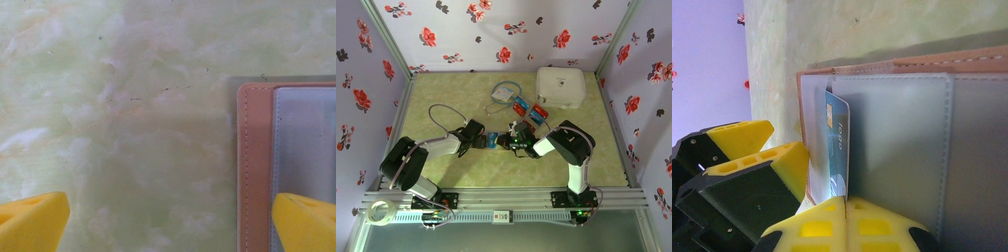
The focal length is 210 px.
### my fingertips and the blue credit card at column 839, row 152, less than 60mm apart? (Y/N)
Y

